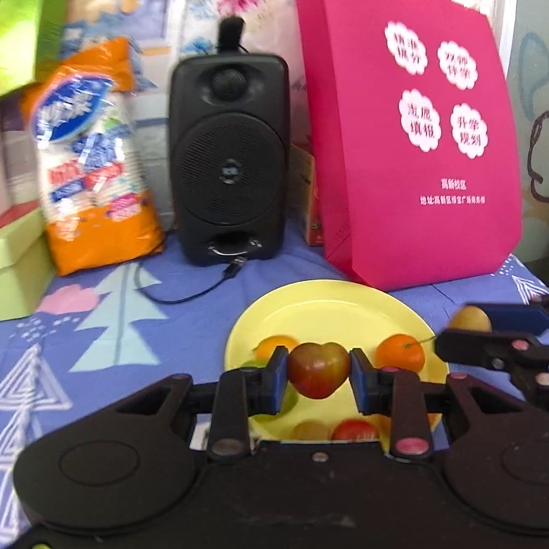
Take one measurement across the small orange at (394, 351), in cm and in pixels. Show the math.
Physical size ≈ 4.0 cm
Edges: (375, 349), (424, 355)
Size in the image = √((424 − 375)² + (355 − 349)²) = 49 px
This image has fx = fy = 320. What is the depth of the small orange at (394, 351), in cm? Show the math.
Depth = focal length × physical size / size in the image = 320 × 4.0 / 49 = 26.1 cm
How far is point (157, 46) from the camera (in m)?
0.276
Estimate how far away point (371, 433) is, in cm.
18.9
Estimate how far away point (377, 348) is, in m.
0.255
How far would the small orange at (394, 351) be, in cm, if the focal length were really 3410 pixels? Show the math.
Depth = focal length × physical size / size in the image = 3410 × 4.0 / 49 = 278.4 cm
